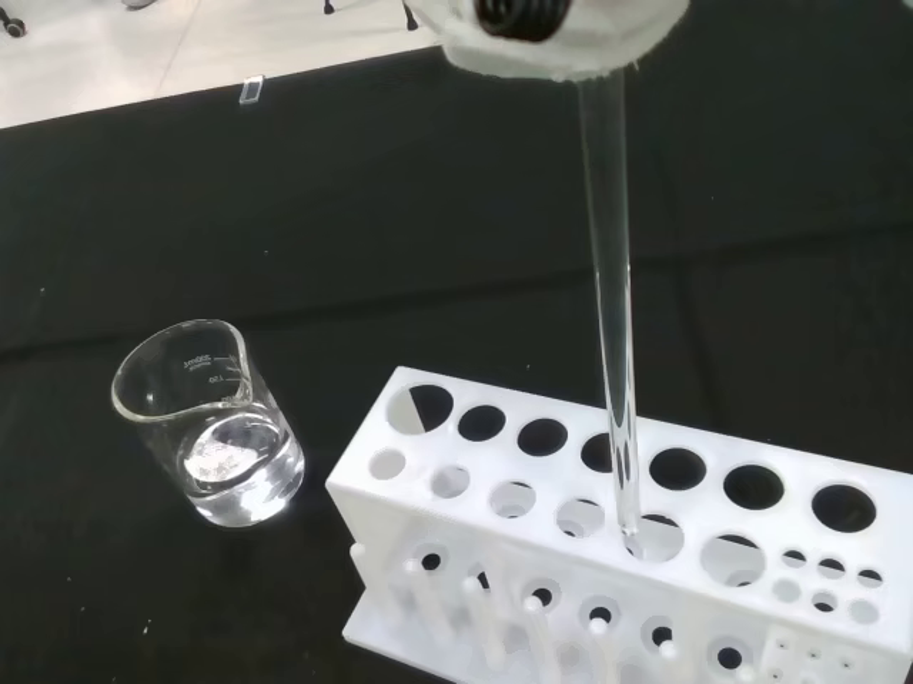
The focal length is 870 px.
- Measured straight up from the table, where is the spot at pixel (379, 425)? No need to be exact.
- Its height is 0.09 meters.
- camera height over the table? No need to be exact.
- It's 0.38 meters up.
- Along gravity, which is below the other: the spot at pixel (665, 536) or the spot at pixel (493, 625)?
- The spot at pixel (493, 625) is lower.
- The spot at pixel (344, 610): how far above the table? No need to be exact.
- It's 0.00 meters up.
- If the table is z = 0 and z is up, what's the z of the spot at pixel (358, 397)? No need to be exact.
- It's 0.00 meters up.
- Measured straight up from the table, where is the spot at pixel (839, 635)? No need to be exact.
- Its height is 0.09 meters.
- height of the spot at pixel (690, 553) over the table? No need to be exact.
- It's 0.09 meters up.
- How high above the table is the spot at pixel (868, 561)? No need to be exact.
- Its height is 0.09 meters.
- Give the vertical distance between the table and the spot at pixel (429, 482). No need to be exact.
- It's 0.09 meters up.
